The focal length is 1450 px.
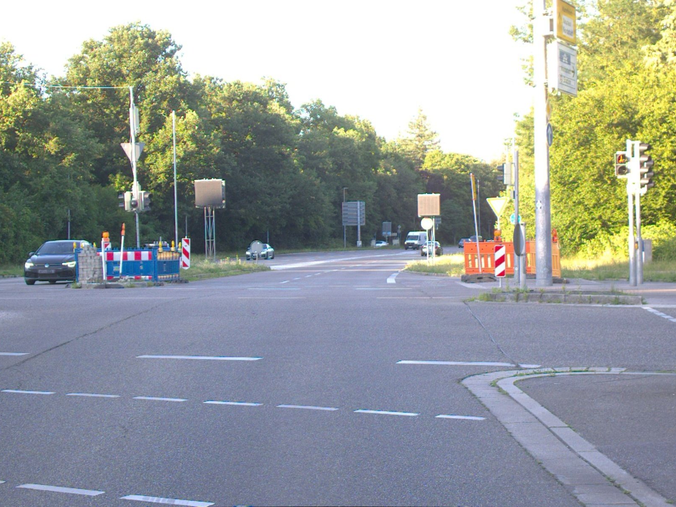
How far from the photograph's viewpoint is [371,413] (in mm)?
11310

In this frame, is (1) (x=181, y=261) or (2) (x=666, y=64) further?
(2) (x=666, y=64)

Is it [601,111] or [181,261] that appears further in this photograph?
[601,111]

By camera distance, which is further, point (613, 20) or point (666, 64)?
point (613, 20)

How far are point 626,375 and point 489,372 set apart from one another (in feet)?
4.35

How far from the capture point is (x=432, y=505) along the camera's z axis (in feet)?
25.7

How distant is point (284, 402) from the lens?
12198 millimetres

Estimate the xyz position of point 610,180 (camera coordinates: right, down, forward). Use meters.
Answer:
(11.73, -3.12, 62.44)

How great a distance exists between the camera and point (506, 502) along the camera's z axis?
313 inches

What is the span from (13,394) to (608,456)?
5774 mm

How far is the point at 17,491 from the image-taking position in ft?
27.1

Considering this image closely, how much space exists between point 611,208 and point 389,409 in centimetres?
5207

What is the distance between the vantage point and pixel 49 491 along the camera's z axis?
830cm

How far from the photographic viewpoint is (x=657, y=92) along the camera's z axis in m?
63.9

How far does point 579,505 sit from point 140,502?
7.85 feet

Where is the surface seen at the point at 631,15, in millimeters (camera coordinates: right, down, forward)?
(15825, -12737, 78166)

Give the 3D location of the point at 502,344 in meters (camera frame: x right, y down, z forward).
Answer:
(1.94, 1.07, 17.10)

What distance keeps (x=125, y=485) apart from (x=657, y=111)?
5657 cm

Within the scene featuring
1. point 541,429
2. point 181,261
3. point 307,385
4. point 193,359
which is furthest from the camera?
point 181,261

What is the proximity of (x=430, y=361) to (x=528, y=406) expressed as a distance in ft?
11.5

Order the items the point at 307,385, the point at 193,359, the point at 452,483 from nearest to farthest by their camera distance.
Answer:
the point at 452,483 → the point at 307,385 → the point at 193,359

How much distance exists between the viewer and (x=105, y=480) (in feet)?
28.3

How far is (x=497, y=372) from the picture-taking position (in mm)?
14308
